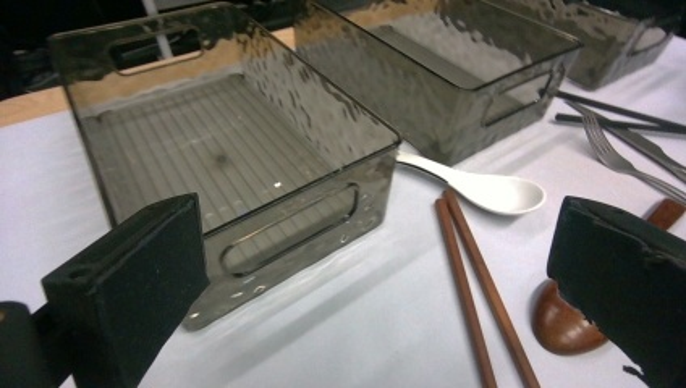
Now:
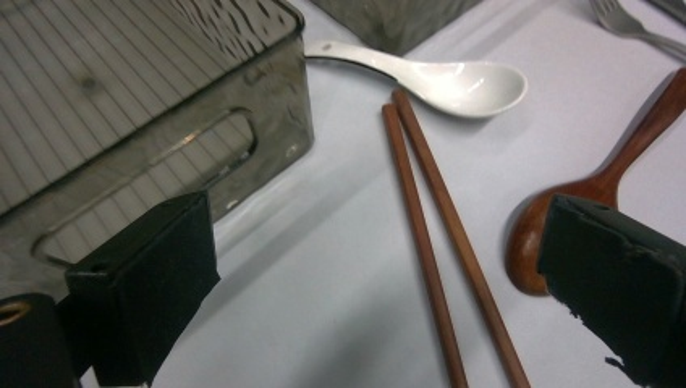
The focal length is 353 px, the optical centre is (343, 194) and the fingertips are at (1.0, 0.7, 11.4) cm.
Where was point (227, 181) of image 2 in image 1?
[328, 234]
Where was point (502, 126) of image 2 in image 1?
[527, 225]
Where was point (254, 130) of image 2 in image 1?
[356, 200]
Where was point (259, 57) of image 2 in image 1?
[372, 156]
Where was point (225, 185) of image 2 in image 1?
[326, 237]
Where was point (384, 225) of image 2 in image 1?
[436, 285]
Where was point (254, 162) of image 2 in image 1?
[349, 223]
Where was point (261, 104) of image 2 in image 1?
[366, 184]
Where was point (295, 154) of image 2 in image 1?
[372, 224]
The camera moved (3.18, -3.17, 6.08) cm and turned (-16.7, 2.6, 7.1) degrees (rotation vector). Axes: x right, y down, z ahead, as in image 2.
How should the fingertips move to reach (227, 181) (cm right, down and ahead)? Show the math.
Same point in image 1: (328, 234)
Lens distortion: small
Corrected for the turn = (328, 234) rotated by (16.7, -2.6, -7.1) degrees = (310, 133)
Shift in x = 310 − 227 = 83 px
Pixels from centre = 310 − 343 = -33 px
Depth = (focal length × move right − pixels from centre × move ahead) / shift = (353 × 3.18 − (-33) × 6.08) / 83 = (1122.54 − (-200.64)) / 83 = 1323.18 / 83 = 15.9 cm
Right of the camera = (x − centre x) × depth / focal length = (227 − 343) × 15.9 / 353 = -5.2 cm
Down from the camera = (y − centre y) × depth / focal length = (181 − 194) × 15.9 / 353 = -0.6 cm
Offset = (right, down, depth) − fingertips = (-5.2, -0.6, 15.9) − (1.0, 0.7, 11.4) = (-6.2, -1.3, 4.5) cm
Between the fingers? no
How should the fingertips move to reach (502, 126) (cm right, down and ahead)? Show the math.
Same point in image 1: (527, 225)
Lens distortion: small
Corrected for the turn = (527, 225) rotated by (16.7, -2.6, -7.1) degrees = (508, 99)
Shift in y = 99 − 126 = -27 px
Pixels from centre = 99 − 194 = -95 px
Depth = (focal length × move down − pixels from centre × move ahead) / shift = (353 × (-3.17) − (-95) × 6.08) / (-27) = (-1119.01 − (-577.6)) / (-27) = -541.41 / (-27) = 20.1 cm
Right of the camera = (x − centre x) × depth / focal length = (502 − 343) × 20.1 / 353 = 9.1 cm
Down from the camera = (y − centre y) × depth / focal length = (126 − 194) × 20.1 / 353 = -3.9 cm
Offset = (right, down, depth) − fingertips = (9.1, -3.9, 20.1) − (1.0, 0.7, 11.4) = (8.1, -4.6, 8.7) cm
Between the fingers? no
